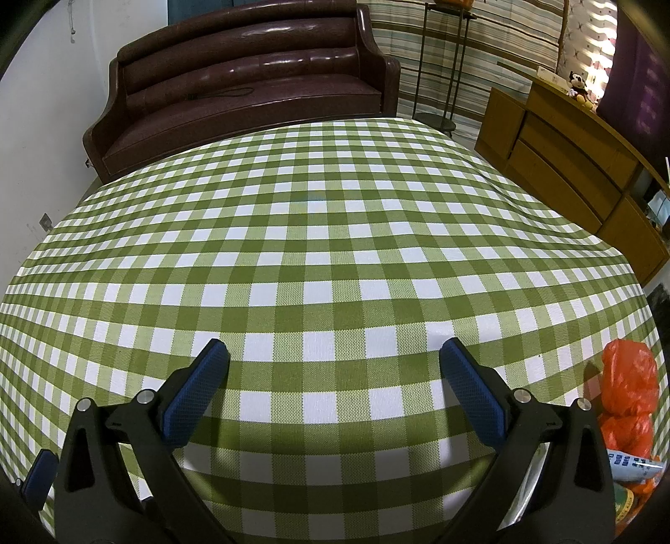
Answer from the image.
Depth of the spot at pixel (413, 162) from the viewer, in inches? 11.6 in
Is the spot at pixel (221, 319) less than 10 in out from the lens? Yep
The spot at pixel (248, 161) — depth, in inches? 11.6 in
